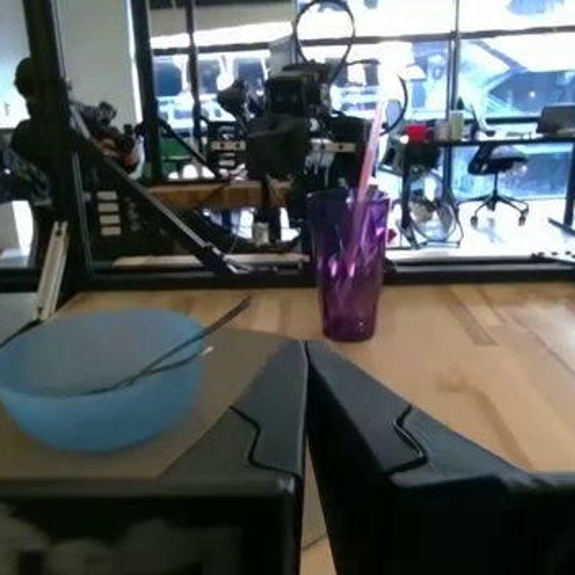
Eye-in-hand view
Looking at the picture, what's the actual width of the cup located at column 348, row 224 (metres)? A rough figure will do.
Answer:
approximately 0.07 metres
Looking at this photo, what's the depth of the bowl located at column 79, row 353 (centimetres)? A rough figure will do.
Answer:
approximately 49 centimetres
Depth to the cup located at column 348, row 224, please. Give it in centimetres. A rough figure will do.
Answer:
approximately 54 centimetres
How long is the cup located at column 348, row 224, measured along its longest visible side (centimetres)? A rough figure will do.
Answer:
approximately 16 centimetres
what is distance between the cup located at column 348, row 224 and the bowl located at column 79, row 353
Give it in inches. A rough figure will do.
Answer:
approximately 11 inches
